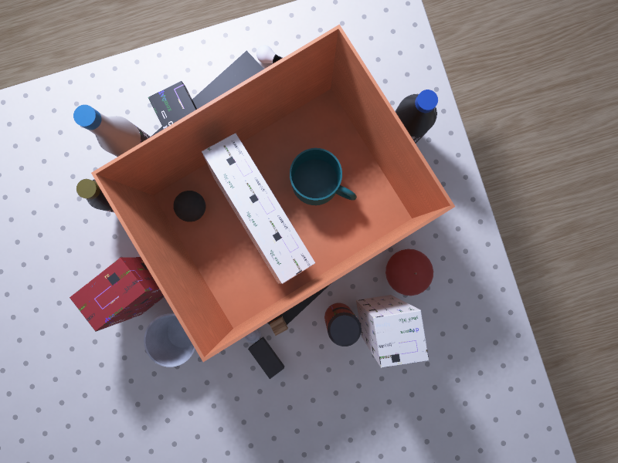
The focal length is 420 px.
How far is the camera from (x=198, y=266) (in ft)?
2.588

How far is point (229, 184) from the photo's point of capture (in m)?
0.630

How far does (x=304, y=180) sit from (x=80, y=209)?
1.401 ft

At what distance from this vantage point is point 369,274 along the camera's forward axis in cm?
79.4

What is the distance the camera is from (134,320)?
789mm

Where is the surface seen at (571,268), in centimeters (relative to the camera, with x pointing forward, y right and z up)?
(152.3, 94.4, -13.5)

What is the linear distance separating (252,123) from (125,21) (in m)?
1.174

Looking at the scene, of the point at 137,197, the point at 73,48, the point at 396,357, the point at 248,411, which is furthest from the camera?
the point at 73,48

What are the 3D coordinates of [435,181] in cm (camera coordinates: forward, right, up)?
(57.9, 17.3, 6.8)

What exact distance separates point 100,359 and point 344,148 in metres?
0.602

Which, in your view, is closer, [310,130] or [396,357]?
[396,357]

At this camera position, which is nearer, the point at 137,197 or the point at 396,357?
the point at 396,357

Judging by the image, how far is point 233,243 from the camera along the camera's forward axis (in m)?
0.791

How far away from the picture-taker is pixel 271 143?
2.627 feet

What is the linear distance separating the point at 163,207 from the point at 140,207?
0.115 metres

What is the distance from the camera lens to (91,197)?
2.099 ft

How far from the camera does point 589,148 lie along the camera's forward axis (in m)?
1.545

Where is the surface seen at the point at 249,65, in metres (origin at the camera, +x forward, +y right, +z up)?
(0.811, -0.113, 0.319)

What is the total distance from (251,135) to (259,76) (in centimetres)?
21.5

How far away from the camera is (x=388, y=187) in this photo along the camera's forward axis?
0.796 m

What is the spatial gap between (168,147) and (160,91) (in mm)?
210

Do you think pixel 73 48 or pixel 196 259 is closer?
pixel 196 259

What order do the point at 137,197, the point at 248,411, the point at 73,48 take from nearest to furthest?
the point at 137,197
the point at 248,411
the point at 73,48
